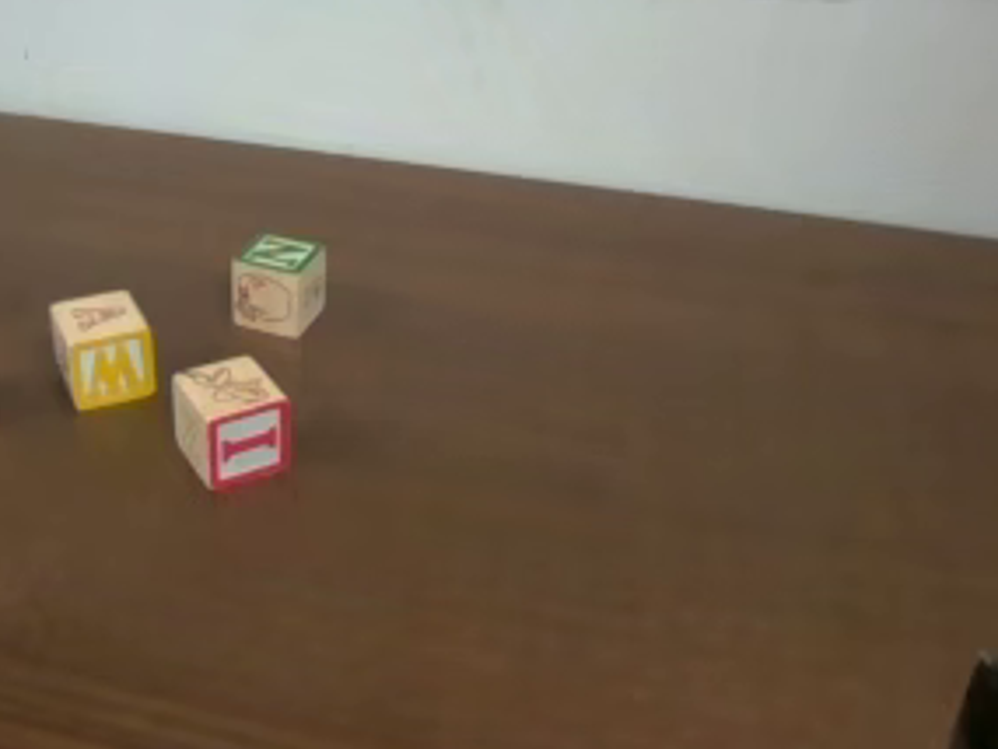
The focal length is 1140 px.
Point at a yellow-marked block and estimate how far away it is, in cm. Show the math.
Position in the image: (103, 334)
Opposite edges: (95, 295), (114, 405)
Apparent size = sqrt((114 - 95)^2 + (405 - 295)^2) = 112 px
Physical size ≈ 4.1 cm
Distance = focal length * physical size / apparent size = 1140 * 4.1 / 112 = 41.7 cm
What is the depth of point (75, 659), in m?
0.317
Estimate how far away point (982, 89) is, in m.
0.565
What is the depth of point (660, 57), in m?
0.589
